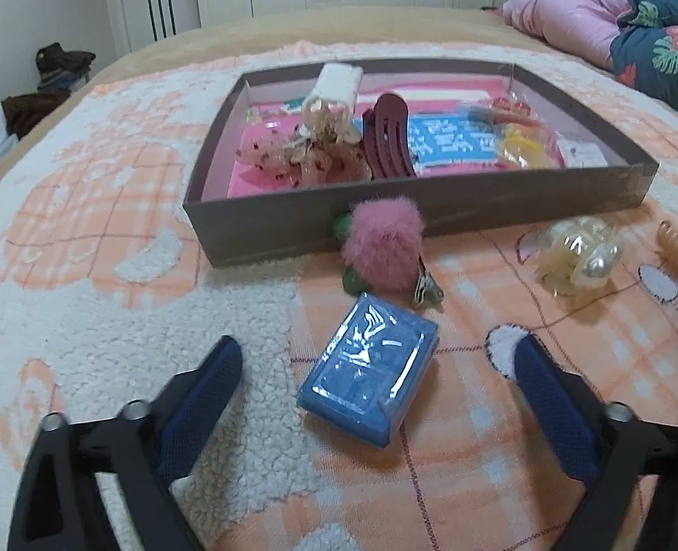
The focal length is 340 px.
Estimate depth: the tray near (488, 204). Roughly 16 centimetres.
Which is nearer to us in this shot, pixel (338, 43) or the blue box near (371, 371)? The blue box near (371, 371).
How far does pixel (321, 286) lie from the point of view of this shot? Roughly 15 centimetres.
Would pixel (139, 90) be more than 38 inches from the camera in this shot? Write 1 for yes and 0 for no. 0
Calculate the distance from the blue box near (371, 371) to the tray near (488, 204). Roughly 11 centimetres.
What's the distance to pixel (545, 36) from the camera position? Roughly 67 centimetres.
